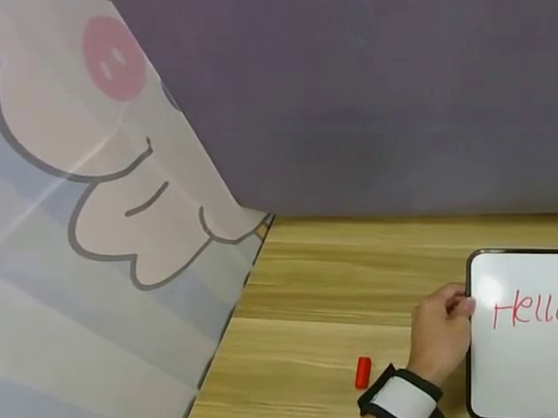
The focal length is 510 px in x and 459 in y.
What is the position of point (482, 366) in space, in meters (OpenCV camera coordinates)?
(0.212, 0.192, 0.521)

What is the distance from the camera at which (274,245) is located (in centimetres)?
81.2

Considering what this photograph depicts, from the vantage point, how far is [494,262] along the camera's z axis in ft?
1.69

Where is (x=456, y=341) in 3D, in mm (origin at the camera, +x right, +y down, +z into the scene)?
(164, 142, 469)

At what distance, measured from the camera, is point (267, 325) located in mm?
724

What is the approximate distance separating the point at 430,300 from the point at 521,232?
254mm

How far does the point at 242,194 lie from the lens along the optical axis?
30.44 inches

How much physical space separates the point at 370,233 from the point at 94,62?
16.11 inches

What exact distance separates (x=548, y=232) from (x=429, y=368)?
0.34 meters

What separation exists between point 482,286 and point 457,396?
5.83 inches

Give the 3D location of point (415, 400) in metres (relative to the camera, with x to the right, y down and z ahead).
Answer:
(0.111, 0.182, 0.424)

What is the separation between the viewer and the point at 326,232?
79.5 cm

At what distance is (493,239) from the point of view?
0.69m

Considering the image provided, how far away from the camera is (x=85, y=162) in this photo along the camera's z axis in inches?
21.02

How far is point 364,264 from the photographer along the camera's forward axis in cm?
73.8

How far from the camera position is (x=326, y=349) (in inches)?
26.07
